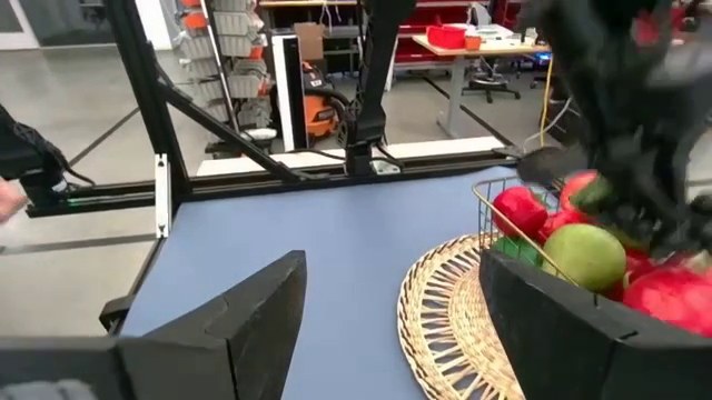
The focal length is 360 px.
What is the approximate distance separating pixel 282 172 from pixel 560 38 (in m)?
0.528

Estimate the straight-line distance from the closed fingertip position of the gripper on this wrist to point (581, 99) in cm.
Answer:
26.3

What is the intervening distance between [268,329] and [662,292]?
14.34 inches

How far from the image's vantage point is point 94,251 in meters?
1.870

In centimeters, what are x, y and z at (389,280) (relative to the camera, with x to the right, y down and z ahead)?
(4.6, 11.2, 50.8)

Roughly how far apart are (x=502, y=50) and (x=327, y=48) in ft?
6.794

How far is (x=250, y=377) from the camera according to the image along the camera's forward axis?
67 millimetres

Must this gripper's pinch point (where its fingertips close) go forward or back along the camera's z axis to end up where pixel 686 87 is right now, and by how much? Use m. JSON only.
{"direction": "forward", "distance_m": 0.124}

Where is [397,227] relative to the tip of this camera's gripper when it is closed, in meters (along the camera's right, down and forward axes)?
(0.057, 0.025, 0.501)

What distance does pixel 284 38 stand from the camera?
2.161 m

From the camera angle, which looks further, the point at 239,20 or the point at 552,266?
the point at 239,20

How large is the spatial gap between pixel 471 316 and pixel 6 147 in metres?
0.745

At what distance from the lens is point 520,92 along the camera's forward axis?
3.805 m

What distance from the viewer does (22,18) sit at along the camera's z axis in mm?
4025

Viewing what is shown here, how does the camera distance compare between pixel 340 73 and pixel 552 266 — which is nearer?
pixel 552 266

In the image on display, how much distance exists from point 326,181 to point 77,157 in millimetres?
2851

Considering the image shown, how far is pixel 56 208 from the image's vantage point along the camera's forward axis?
660mm

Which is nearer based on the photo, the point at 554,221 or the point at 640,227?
the point at 640,227

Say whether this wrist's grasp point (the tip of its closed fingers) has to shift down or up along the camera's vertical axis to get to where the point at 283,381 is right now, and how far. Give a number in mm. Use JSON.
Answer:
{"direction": "down", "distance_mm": 25}

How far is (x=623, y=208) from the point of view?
31.1 centimetres

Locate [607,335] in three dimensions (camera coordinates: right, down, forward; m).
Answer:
(0.041, 0.022, 0.058)

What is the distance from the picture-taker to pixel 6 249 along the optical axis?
1.860 meters

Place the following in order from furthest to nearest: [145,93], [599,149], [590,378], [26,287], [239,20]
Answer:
[239,20] → [26,287] → [145,93] → [599,149] → [590,378]

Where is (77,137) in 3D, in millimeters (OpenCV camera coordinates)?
(-2360, -540, 2996)

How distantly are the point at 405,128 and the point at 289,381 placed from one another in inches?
111.92

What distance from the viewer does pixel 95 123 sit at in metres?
3.238

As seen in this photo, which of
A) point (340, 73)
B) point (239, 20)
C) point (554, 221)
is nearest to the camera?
point (554, 221)
